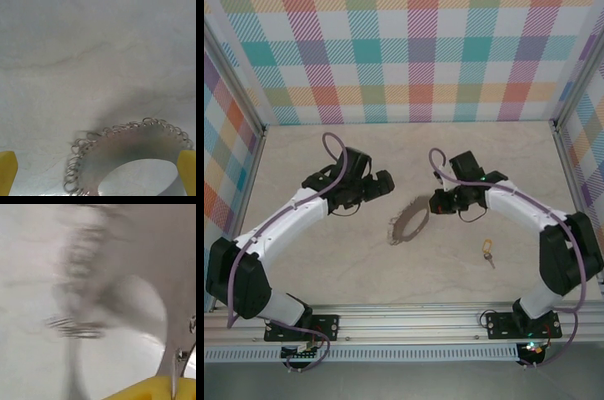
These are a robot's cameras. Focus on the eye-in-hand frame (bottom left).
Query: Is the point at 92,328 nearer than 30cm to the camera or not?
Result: Yes.
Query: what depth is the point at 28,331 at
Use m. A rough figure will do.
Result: 0.29m.
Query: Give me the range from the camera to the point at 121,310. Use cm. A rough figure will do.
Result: 24cm.
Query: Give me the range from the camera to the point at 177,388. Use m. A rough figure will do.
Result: 0.08m.
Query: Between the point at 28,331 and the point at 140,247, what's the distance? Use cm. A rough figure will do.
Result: 12cm.
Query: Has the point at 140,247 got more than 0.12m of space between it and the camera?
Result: Yes.
